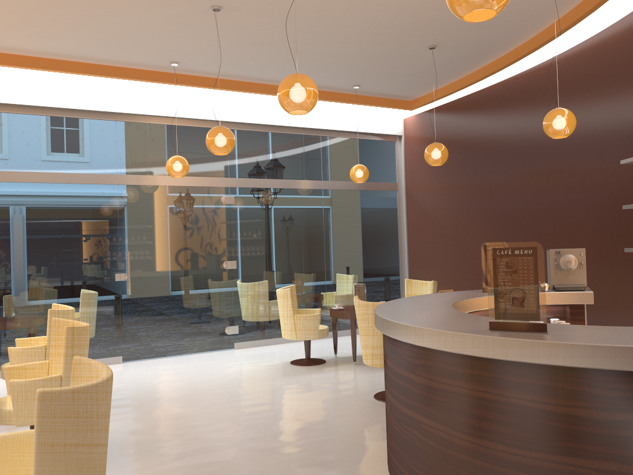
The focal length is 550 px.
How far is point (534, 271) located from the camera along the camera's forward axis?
8.28 feet

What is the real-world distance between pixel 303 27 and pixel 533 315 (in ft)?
15.4

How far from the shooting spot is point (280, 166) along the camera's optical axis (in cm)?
887

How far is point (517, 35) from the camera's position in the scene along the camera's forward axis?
6.63 m

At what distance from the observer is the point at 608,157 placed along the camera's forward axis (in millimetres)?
5987

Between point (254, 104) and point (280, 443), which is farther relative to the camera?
point (254, 104)

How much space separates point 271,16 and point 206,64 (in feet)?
5.72

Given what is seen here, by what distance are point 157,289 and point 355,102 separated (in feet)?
14.1

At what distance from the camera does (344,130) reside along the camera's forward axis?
30.8ft

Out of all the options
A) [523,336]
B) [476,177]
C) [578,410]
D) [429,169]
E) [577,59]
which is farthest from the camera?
[429,169]

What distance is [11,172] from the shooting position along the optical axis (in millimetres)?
7082

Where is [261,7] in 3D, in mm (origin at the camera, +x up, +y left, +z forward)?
(2357, 560, 5612)

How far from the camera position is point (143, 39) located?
635cm

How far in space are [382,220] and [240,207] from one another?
2685 mm

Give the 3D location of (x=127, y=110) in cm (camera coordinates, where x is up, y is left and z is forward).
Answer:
(179, 265, 771)

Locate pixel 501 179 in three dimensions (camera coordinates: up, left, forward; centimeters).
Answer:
(83, -264, 785)

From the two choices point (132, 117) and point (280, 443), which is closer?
point (280, 443)

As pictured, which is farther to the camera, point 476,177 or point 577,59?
point 476,177

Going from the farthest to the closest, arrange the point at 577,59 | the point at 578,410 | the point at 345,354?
the point at 345,354 > the point at 577,59 > the point at 578,410

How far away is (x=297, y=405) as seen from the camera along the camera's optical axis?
531 cm

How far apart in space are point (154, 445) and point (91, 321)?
3.65 m

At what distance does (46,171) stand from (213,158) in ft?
7.60

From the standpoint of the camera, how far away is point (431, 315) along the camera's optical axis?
3233 millimetres
